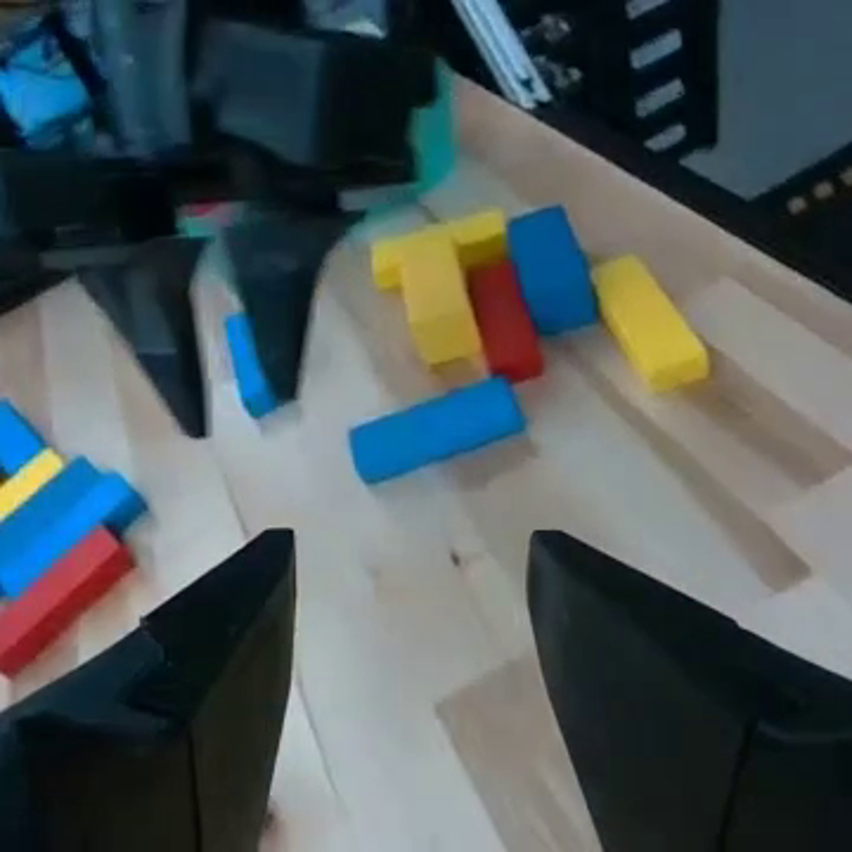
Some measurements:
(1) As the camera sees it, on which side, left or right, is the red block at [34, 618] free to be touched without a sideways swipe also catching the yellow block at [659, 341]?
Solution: left
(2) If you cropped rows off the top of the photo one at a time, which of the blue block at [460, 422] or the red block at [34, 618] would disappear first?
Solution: the blue block
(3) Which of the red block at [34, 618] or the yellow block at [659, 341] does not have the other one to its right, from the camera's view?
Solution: the yellow block
